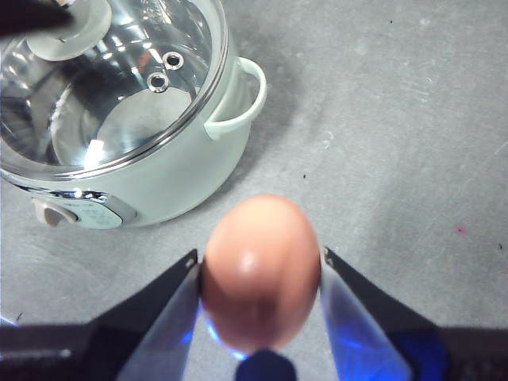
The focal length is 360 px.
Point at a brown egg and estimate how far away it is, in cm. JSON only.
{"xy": [259, 270], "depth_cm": 10.8}
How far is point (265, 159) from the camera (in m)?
0.407
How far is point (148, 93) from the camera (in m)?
0.442
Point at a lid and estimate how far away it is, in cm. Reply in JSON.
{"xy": [101, 89], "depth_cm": 43.3}
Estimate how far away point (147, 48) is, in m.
0.408
